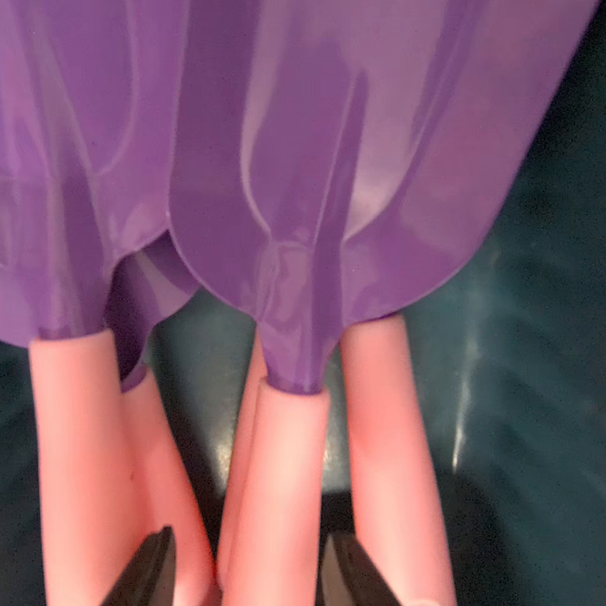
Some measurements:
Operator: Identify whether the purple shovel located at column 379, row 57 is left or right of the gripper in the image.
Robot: right
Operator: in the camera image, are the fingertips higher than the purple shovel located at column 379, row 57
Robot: no
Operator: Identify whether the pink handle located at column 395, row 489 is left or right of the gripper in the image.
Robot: right
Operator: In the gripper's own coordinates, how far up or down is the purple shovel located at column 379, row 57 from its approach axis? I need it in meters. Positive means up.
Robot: 0.092
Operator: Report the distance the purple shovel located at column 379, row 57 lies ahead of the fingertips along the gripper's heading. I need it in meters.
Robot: 0.023
